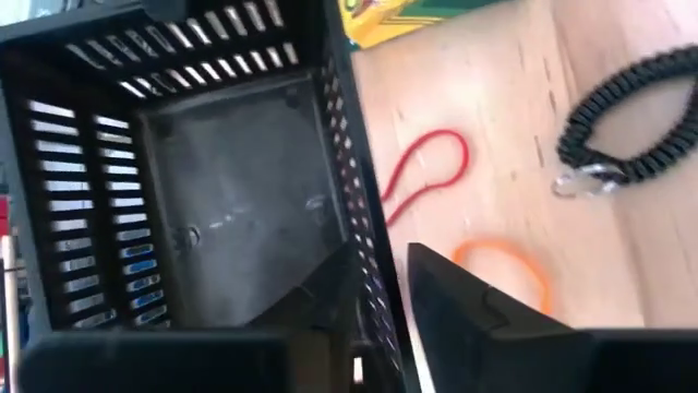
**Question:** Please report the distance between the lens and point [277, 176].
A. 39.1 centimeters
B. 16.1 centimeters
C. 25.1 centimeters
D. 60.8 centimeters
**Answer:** B

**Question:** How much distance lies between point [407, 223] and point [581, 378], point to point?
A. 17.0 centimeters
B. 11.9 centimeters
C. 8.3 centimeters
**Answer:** A

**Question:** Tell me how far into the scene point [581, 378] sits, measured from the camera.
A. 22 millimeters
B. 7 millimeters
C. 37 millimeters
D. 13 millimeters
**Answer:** C

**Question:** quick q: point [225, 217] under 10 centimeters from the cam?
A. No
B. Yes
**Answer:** A

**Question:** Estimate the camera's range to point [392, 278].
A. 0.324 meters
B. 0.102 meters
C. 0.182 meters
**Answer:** B

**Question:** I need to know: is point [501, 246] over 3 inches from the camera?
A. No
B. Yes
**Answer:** B

